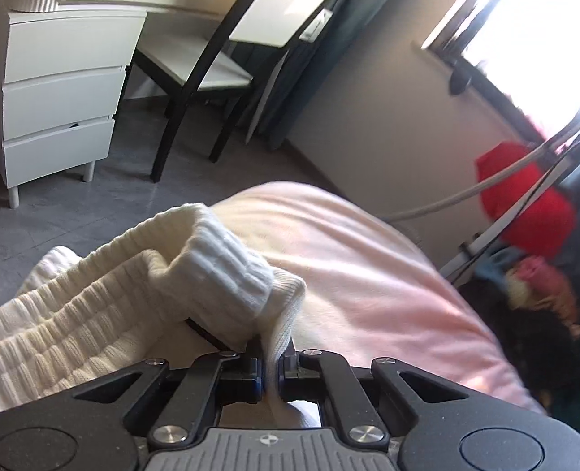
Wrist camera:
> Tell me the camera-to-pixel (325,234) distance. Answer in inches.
12.8 inches.
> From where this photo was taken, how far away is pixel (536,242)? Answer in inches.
33.7 inches.
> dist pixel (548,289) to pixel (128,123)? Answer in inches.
69.3 inches.
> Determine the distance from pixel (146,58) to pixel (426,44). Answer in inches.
42.8 inches.
